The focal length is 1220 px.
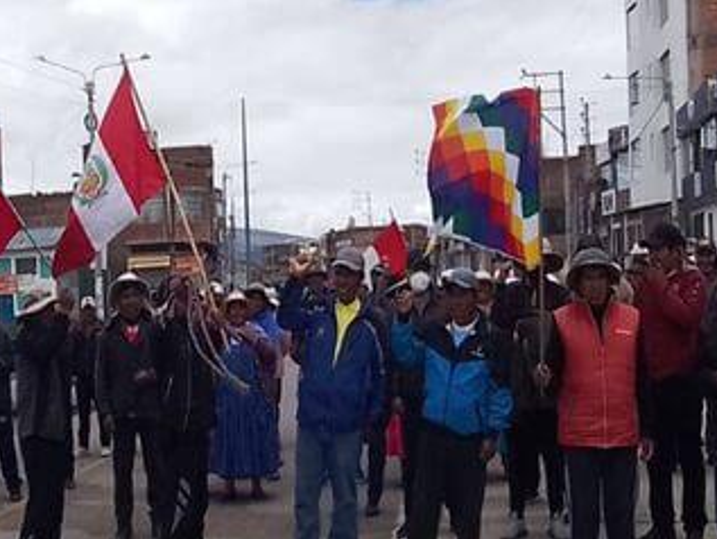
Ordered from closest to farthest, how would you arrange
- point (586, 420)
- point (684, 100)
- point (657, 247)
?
point (586, 420) → point (657, 247) → point (684, 100)

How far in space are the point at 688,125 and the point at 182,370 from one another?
136 ft

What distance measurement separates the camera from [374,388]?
7.16 meters

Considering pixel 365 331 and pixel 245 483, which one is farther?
pixel 245 483

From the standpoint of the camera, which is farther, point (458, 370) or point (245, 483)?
point (245, 483)

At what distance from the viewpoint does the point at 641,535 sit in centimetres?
826

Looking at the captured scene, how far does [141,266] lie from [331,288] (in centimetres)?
4213

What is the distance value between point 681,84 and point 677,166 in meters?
3.96

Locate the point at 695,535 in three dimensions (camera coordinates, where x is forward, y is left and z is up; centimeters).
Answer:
(771, -209, -166)

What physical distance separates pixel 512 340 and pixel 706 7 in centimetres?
4434

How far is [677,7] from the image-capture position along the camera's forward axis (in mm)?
49471

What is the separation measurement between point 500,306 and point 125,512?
318cm

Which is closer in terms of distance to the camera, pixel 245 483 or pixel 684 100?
pixel 245 483

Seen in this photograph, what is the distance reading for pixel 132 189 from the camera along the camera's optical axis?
339 inches

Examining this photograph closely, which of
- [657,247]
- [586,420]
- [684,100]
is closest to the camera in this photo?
[586,420]

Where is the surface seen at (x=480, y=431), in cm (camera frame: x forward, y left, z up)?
(681, -67, -90)

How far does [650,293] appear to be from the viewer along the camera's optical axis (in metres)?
7.74

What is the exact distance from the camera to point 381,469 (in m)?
9.57

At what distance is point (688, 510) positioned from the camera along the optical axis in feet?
25.5

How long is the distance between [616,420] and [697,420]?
1533mm

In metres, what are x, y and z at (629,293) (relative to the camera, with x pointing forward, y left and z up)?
(7.54, -1.64, -0.15)

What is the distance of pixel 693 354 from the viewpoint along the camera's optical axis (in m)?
7.68

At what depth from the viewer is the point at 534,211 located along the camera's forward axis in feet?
28.9
